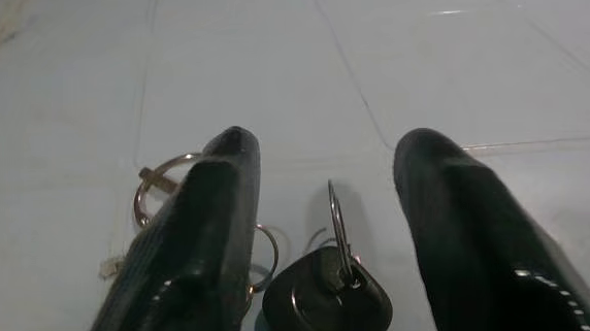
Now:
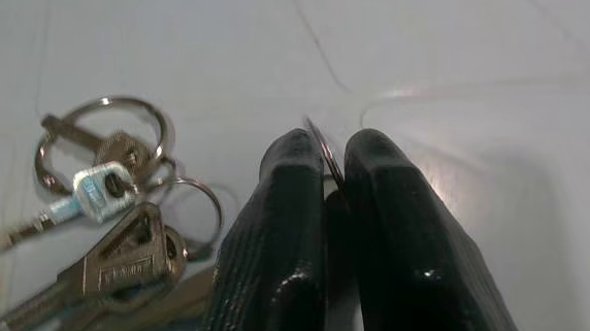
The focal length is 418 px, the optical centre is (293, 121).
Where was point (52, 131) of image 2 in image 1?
[146, 181]
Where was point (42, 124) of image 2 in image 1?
[140, 175]
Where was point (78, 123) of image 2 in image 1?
[167, 174]
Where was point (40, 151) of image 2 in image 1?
[138, 197]
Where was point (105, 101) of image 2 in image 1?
[188, 156]
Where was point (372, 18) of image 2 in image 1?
[417, 81]
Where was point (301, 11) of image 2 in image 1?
[352, 77]
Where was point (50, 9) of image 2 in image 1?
[146, 80]
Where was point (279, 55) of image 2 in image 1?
[331, 116]
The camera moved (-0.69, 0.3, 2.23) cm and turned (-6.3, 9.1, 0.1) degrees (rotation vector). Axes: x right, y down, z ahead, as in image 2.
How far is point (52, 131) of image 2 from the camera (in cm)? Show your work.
In image 1: (146, 181)
Lens distortion: small
Corrected for the turn = (146, 181) rotated by (6.3, -9.1, -0.1) degrees = (68, 138)
Shift in x = 68 - 52 = 16 px
Pixels from centre = 68 - 293 = -225 px
Depth = (focal length · move right - pixels from centre · move ahead) / shift = (418 · (-0.69) - (-225) · 2.23) / 16 = (-288.42 - (-501.75)) / 16 = 213.33 / 16 = 13.3 cm
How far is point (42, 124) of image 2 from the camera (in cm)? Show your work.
In image 1: (140, 175)
Lens distortion: small
Corrected for the turn = (140, 175) rotated by (6.3, -9.1, -0.1) degrees = (61, 131)
Shift in x = 61 - 42 = 19 px
Pixels from centre = 61 - 293 = -232 px
Depth = (focal length · move right - pixels from centre · move ahead) / shift = (418 · (-0.69) - (-232) · 2.23) / 19 = (-288.42 - (-517.36)) / 19 = 228.94 / 19 = 12.0 cm
